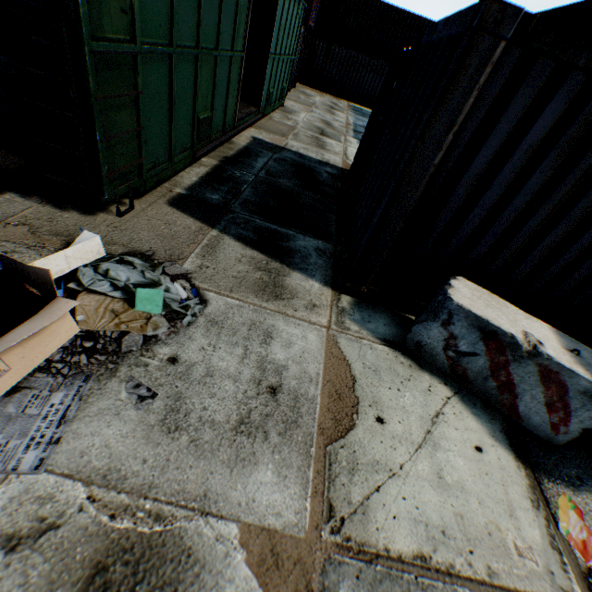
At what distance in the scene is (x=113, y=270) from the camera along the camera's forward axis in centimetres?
324

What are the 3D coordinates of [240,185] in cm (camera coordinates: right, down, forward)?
(-109, -218, 584)

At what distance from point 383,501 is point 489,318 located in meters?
1.99

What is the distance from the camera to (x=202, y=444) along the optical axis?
2195mm

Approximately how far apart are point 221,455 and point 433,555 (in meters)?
1.65

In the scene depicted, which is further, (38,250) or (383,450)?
(38,250)

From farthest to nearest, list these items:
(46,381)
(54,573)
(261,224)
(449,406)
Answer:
(261,224) > (449,406) > (46,381) > (54,573)

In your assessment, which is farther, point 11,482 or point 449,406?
point 449,406

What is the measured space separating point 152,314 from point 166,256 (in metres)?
0.98

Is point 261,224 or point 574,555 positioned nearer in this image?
point 574,555

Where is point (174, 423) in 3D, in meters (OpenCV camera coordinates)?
(-0.93, 0.97, 2.25)

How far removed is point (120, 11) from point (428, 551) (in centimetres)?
544

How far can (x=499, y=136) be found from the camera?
9.07 feet

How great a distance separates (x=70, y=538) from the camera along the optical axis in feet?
5.43

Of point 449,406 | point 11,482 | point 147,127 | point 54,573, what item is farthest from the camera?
point 147,127

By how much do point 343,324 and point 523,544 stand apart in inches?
93.7

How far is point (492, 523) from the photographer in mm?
2355

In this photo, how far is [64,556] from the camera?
1.60 metres

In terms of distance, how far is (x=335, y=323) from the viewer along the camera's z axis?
3.60 meters

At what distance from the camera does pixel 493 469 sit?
2.71 metres

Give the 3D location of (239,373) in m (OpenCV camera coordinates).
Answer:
(-0.52, 0.71, 2.72)

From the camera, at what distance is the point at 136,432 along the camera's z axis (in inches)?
84.0

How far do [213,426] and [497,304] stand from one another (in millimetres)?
3138
